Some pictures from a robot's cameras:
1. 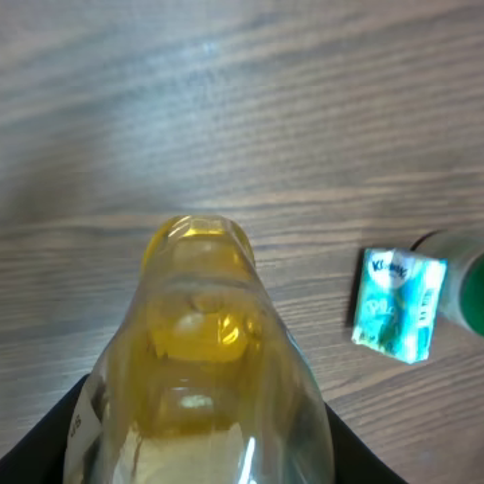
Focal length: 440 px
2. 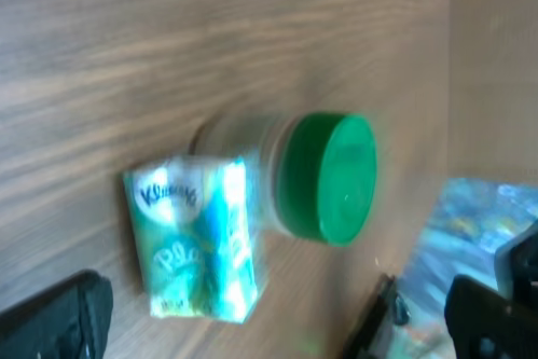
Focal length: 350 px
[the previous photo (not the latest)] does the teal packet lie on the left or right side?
right
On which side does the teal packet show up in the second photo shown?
left
